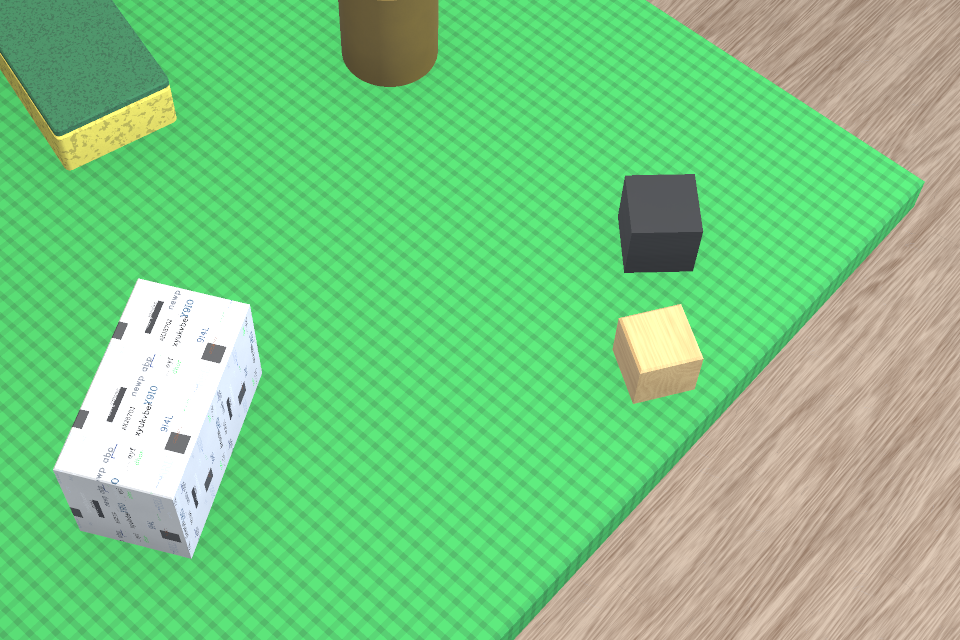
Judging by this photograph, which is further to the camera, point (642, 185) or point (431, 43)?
point (431, 43)

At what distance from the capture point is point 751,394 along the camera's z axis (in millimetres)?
1757

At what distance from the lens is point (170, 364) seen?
2.616 feet

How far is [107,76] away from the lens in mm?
938

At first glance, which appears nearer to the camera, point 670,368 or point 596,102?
point 670,368

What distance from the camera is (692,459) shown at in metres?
1.712

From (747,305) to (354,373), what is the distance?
0.230 m

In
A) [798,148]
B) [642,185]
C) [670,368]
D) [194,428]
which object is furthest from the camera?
[798,148]

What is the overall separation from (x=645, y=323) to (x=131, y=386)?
276 mm

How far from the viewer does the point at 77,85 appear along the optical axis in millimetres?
933

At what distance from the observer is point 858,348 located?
70.57 inches

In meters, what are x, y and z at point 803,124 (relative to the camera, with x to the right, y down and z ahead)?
(0.202, -0.122, 0.984)

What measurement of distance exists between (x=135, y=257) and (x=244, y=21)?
7.49 inches

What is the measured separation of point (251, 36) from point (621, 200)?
0.879ft

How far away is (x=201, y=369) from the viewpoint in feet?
2.612

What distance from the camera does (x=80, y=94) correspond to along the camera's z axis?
930 mm

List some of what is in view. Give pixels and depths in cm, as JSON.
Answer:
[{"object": "box", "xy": [161, 418], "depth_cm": 78.1}]

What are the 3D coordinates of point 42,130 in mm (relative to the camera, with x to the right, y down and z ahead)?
(-264, -114, 954)
